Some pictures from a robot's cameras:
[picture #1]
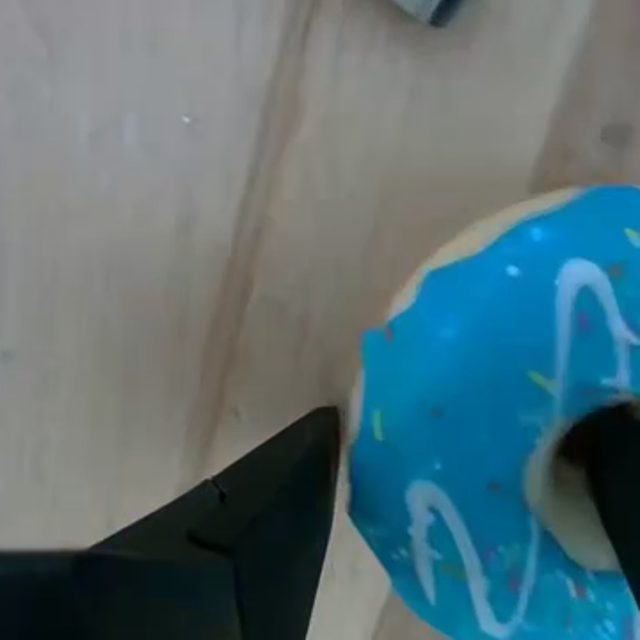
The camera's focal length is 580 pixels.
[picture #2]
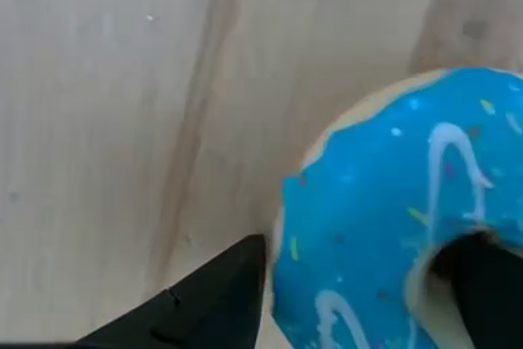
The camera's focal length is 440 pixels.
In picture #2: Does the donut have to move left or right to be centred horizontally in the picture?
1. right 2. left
2
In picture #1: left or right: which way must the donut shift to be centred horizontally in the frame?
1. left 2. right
1
